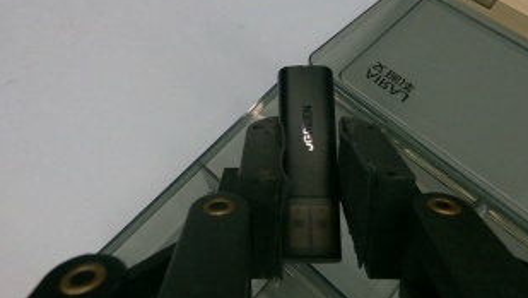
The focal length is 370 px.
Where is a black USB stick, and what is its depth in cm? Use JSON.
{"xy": [311, 242], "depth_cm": 8.1}
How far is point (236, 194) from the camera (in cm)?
7.3
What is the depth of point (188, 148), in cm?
19.7
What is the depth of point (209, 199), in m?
0.071
